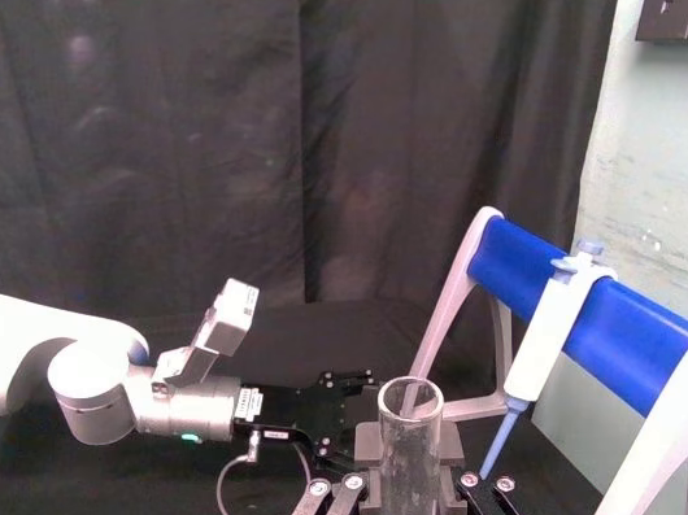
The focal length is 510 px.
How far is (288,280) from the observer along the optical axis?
2.890 ft

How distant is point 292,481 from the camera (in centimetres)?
52.3

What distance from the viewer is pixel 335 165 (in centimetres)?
84.4

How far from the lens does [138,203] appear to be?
774 millimetres

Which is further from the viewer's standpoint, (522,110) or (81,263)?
(522,110)

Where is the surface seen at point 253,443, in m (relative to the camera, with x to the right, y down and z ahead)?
(-0.077, 0.159, 0.435)

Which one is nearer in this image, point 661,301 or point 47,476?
point 47,476

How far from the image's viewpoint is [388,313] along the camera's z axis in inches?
35.28

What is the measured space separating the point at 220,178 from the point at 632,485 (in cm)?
65.5

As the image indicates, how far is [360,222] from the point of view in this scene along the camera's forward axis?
894 millimetres

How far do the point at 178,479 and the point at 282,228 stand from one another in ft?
1.396

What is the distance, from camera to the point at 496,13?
2.610 ft

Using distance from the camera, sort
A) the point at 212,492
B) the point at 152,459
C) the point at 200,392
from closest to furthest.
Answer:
the point at 200,392, the point at 212,492, the point at 152,459

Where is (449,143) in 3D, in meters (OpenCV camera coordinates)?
(0.179, -0.193, 0.861)

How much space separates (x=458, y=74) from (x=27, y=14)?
0.602m

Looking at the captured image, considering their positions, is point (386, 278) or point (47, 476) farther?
point (386, 278)

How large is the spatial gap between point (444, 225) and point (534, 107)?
246mm

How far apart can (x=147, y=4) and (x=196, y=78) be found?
0.104 metres

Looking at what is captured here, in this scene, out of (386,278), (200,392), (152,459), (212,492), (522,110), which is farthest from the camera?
(386,278)

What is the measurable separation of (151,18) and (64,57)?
12.4 centimetres

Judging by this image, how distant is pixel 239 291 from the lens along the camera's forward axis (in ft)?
1.203

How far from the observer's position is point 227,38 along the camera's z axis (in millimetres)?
713

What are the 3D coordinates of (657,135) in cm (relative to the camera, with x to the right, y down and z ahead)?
(47.6, -18.6, 75.5)
